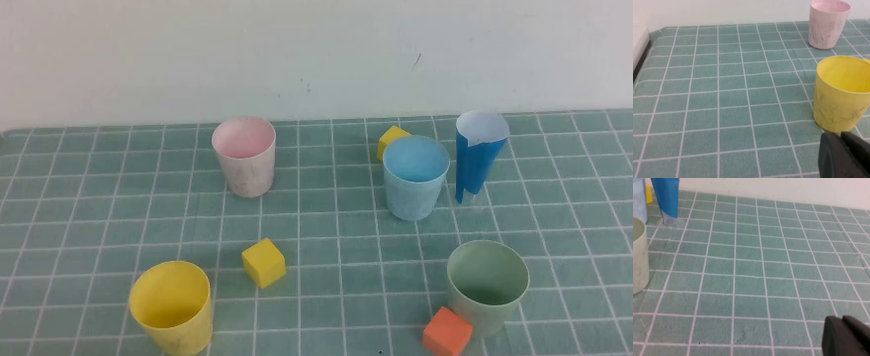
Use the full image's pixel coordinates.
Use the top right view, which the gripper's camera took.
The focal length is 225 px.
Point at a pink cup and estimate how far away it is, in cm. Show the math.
Location: (827, 23)
Endpoints: (809, 23), (844, 25)
Size in the image = √((844 − 809)² + (25 − 23)²) = 35 px
Real size ≈ 7.0 cm
Depth = focal length × real size / size in the image = 225 × 7.0 / 35 = 45.0 cm
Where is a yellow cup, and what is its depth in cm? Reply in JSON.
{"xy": [842, 93], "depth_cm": 25.9}
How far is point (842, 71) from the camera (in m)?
0.323
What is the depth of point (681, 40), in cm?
53.4
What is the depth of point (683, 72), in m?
0.435
